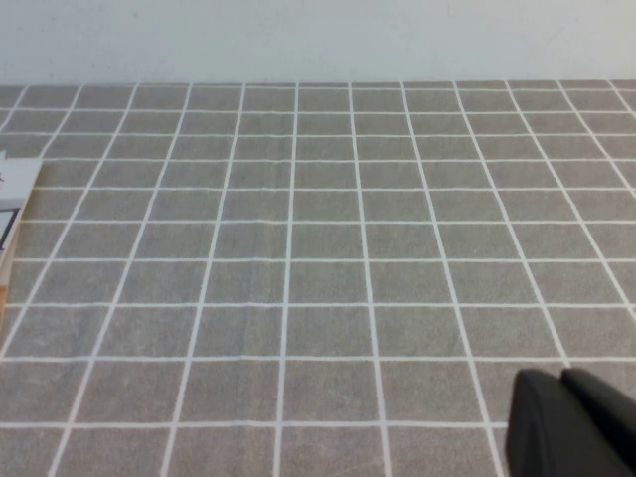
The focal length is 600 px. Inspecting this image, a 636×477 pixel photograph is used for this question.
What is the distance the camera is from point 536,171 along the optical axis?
0.455 metres

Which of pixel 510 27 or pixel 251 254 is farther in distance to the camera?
pixel 510 27

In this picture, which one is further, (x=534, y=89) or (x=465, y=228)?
(x=534, y=89)

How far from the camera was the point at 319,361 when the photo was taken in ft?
1.033

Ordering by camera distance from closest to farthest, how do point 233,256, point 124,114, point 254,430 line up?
point 254,430 < point 233,256 < point 124,114

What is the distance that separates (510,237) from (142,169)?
263mm

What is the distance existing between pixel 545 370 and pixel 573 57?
0.355 m

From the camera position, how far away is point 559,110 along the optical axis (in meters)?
0.526

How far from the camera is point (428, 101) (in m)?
0.534

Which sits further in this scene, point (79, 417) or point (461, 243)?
point (461, 243)

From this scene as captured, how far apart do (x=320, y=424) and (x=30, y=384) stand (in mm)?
143

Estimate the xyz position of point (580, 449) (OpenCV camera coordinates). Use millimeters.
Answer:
(37, 28, 85)

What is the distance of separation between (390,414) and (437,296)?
89 mm

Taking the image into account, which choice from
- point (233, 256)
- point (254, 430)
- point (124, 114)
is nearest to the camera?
point (254, 430)

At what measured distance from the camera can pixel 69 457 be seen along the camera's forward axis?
27.0 cm

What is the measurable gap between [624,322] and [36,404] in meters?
0.313

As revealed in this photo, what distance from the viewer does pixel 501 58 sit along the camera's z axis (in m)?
0.551

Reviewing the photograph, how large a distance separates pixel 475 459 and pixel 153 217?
0.248 metres

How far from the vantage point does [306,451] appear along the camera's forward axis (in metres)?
0.276

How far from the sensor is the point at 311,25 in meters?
0.526

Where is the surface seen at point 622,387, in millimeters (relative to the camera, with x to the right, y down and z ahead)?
(156, 69, 310)

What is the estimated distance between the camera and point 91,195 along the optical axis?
0.415 metres

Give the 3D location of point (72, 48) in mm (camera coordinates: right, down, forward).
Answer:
(-212, -177, 529)
